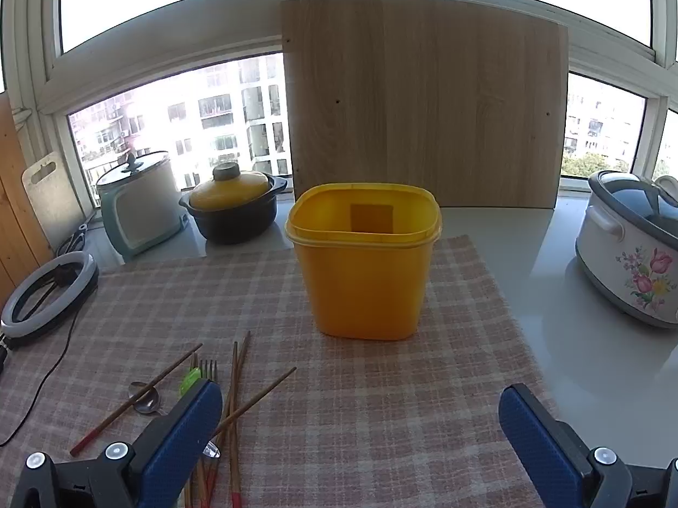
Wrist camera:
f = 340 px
1. Longest side of the yellow container seen at 362,240 — how long?
172 mm, roughly.
2. For my lab report, what is the width of the yellow container seen at 362,240?
Around 122 mm, I'd say.
3. For this image, determine the depth of the floral rice cooker seen at 643,265.
Roughly 312 mm.
4. depth from camera for the yellow container seen at 362,240
About 278 mm from the camera.
5. The wooden board seen at 447,98 — depth?
I'd estimate 518 mm.
